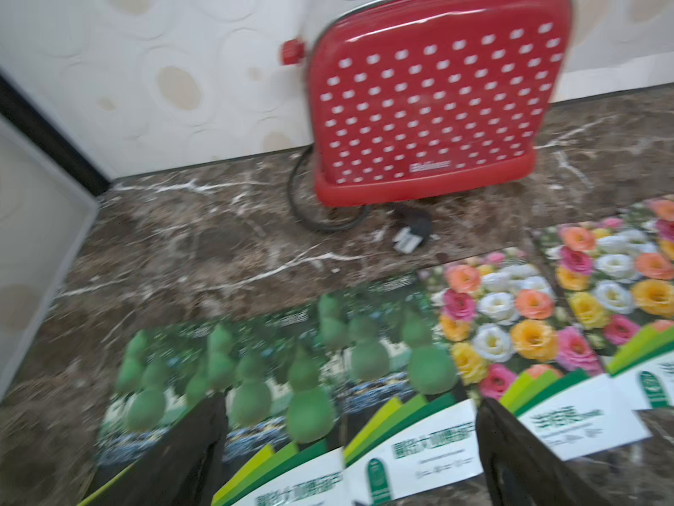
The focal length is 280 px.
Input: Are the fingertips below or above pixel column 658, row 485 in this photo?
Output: Above.
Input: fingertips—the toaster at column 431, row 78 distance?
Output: 262 mm.
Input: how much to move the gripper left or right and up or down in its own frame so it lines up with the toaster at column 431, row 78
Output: 75 mm to the right, 104 mm up.
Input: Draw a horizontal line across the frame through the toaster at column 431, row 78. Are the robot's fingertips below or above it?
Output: Below.
